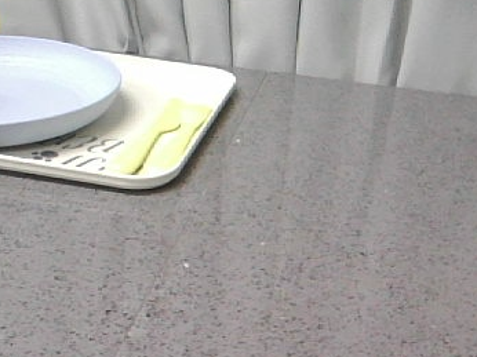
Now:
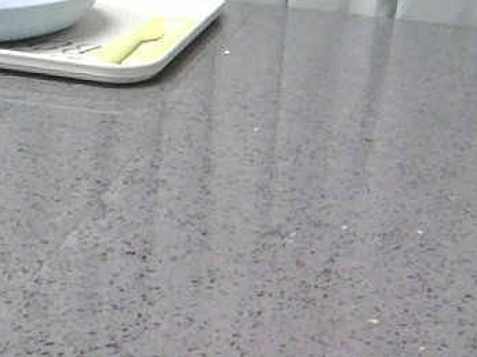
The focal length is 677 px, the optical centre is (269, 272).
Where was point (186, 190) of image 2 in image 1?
[201, 323]
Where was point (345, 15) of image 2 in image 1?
[349, 85]
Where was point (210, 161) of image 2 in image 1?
[221, 286]
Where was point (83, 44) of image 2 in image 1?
[107, 139]
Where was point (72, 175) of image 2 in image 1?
[102, 307]
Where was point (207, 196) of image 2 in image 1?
[219, 329]
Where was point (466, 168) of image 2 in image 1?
[449, 288]
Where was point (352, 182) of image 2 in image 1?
[346, 308]
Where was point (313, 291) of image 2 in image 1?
out of view
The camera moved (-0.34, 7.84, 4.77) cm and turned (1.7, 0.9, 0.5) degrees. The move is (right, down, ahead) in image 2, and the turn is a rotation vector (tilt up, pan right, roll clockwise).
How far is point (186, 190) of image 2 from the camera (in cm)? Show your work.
In image 1: (201, 323)
Lens distortion: small
With the camera's turn undone = (201, 323) rotated by (-1.7, -0.9, -0.5) degrees = (191, 344)
Parallax in y = 344 − 190 = 154 px
Pixels from centre = 344 − 272 = 72 px
Depth = (focal length × move down − pixels from centre × move ahead) ÷ parallax = (677 × 7.84 − 72 × 4.77) ÷ 154 = (5307.68 − 343.44) ÷ 154 = 4964.24 ÷ 154 = 32.2 cm
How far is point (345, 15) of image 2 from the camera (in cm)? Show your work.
In image 1: (349, 85)
Lens distortion: small
With the camera's turn undone = (349, 85) rotated by (-1.7, -0.9, -0.5) degrees = (336, 106)
Parallax in y = 106 − 15 = 91 px
Pixels from centre = 106 − 272 = -166 px
Depth = (focal length × move down − pixels from centre × move ahead) ÷ parallax = (677 × 7.84 − (-166) × 4.77) ÷ 91 = (5307.68 − (-791.82)) ÷ 91 = 6099.5 ÷ 91 = 67.0 cm
